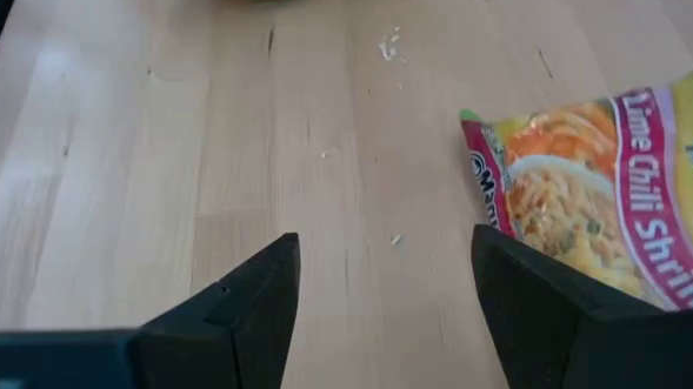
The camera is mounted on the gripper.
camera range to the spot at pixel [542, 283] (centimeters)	7.3
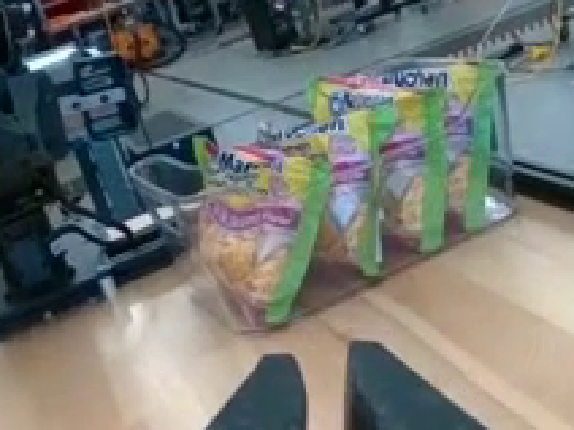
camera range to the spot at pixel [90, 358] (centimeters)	61.5
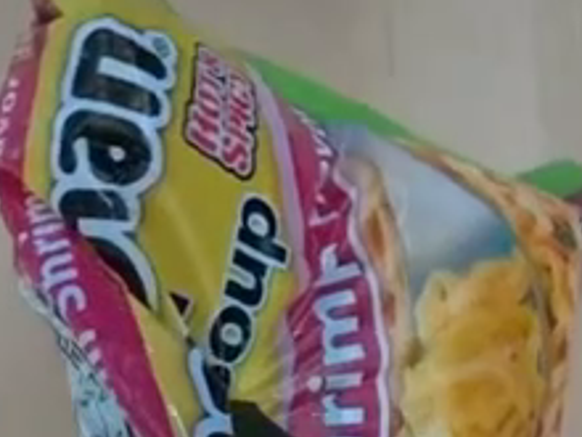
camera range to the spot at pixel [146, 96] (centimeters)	10.7
